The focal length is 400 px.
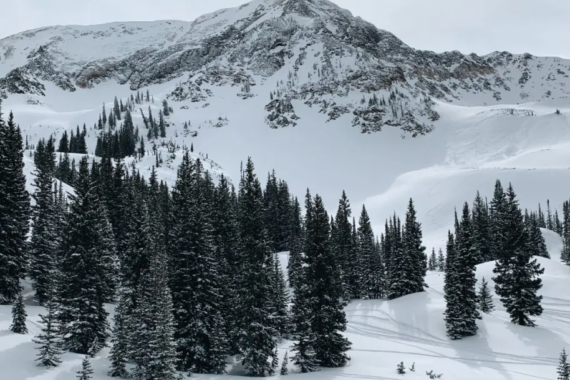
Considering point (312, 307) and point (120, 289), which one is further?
point (120, 289)

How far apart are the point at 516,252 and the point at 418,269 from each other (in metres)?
16.4

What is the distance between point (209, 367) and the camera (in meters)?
29.8

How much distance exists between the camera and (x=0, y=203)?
114ft

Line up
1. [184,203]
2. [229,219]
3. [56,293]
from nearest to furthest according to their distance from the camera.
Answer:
[56,293] < [184,203] < [229,219]

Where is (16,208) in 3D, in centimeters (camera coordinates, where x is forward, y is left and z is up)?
(3629, 2458, -167)

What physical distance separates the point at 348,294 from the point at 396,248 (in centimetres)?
1066

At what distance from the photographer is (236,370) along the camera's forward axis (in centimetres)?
3139

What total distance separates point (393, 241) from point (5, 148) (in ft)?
173

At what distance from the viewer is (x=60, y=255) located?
1300 inches

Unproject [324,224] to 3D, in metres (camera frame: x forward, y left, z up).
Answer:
(32.81, -3.22, -2.82)

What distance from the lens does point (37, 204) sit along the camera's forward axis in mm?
50719

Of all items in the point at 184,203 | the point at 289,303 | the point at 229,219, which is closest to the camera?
the point at 184,203

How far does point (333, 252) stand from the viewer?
107ft

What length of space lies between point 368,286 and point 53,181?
2154 inches

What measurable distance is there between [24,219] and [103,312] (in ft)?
46.4

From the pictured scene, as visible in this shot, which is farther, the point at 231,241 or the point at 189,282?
the point at 231,241

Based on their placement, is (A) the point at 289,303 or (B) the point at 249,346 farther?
(A) the point at 289,303

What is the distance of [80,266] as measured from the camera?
29958mm

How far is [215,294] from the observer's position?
31.5 meters

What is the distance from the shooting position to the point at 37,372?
21.6 metres

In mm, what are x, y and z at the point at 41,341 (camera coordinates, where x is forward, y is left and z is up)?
(26401, 16364, -10148)

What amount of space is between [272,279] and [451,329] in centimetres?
2036
